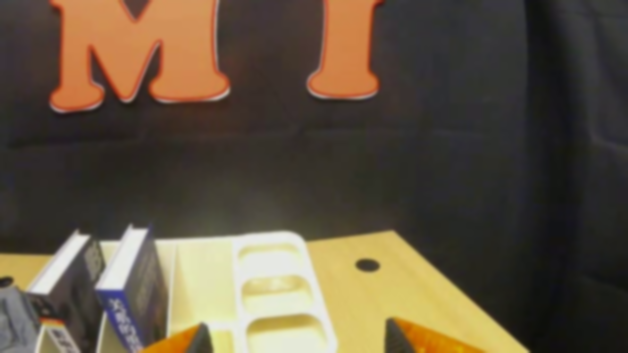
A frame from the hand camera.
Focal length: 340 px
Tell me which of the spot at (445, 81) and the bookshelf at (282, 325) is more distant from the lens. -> the spot at (445, 81)
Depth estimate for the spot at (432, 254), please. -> roughly 96.5 centimeters
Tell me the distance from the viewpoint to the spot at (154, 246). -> roughly 41.3 centimeters
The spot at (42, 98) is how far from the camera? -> roughly 49.1 centimeters
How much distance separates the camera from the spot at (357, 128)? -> roughly 75.2 centimeters
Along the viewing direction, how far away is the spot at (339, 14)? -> roughly 65.2 centimeters
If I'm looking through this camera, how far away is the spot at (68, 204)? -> roughly 59.3 centimeters
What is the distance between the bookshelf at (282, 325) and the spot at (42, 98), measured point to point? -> roughly 65.0 centimeters
